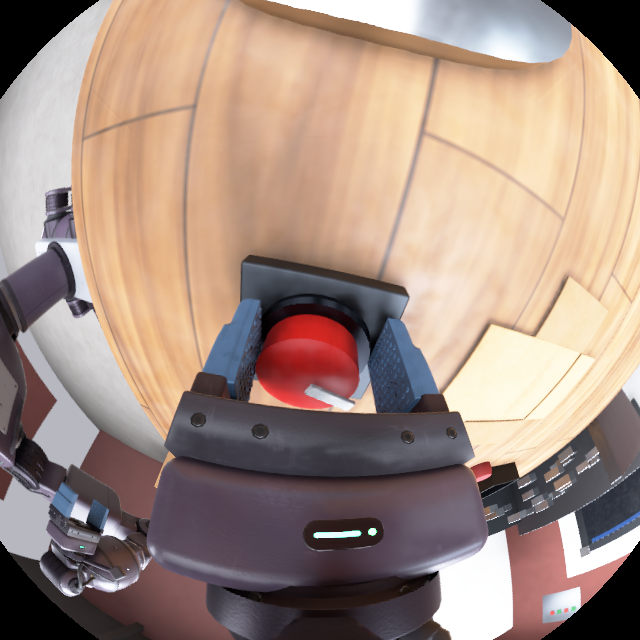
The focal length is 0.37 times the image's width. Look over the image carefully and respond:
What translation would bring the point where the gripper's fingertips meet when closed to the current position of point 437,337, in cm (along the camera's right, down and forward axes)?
(8.2, 0.4, 1.9)

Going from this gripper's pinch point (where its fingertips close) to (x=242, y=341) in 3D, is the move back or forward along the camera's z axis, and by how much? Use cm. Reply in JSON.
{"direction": "back", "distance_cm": 4.0}

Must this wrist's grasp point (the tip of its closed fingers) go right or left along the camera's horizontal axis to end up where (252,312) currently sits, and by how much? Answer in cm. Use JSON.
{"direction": "left", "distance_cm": 3.2}

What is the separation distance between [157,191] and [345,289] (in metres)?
0.131

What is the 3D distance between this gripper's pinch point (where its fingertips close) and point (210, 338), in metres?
0.092

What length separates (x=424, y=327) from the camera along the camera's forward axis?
5.76 inches

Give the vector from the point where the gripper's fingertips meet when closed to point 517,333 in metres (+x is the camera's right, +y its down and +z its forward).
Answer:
(0.153, 0.002, 0.005)

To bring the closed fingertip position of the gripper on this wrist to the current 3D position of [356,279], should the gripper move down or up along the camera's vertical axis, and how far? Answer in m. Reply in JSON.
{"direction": "up", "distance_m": 0.030}

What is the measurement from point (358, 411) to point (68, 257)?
0.801m

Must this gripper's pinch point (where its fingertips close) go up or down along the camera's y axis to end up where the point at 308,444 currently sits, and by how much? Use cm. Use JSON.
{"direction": "down", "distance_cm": 2.4}

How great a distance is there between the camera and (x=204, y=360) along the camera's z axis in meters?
0.182

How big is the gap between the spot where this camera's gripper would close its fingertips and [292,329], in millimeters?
23

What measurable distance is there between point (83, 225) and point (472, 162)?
0.282 meters

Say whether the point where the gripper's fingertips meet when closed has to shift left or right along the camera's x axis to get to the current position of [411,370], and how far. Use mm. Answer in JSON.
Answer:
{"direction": "right", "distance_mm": 39}

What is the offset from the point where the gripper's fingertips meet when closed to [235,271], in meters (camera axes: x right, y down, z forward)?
(-0.051, -0.038, 0.003)

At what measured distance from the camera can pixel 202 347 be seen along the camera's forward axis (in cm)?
17.3

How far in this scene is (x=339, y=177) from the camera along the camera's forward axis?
0.101m

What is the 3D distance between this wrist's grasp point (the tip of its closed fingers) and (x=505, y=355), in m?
0.154

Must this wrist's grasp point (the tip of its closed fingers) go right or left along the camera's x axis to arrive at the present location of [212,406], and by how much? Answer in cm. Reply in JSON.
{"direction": "left", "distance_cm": 3.1}

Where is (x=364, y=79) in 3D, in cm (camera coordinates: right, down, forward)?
(2.1, -11.6, 6.8)
